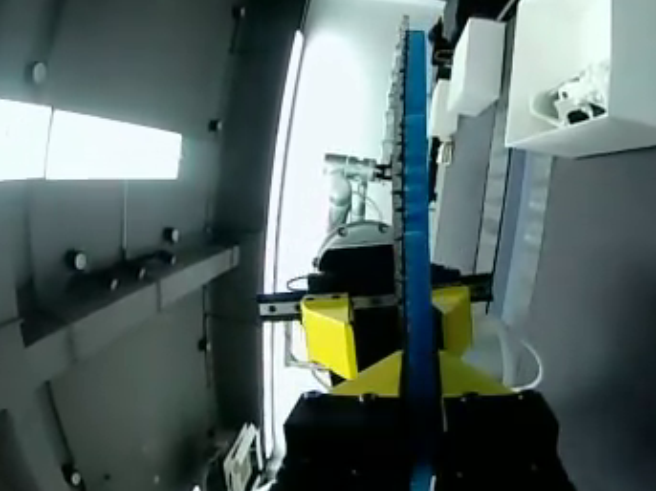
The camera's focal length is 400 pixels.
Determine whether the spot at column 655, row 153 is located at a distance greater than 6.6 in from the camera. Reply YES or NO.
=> YES
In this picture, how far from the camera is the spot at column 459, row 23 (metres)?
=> Around 2.895 m
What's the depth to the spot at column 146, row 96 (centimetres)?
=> Around 322.0 cm
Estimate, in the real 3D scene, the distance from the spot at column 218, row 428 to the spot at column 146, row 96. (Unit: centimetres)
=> Around 452.5 cm
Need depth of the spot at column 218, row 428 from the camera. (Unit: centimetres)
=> Around 540.0 cm
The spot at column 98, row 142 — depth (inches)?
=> Around 66.4 in
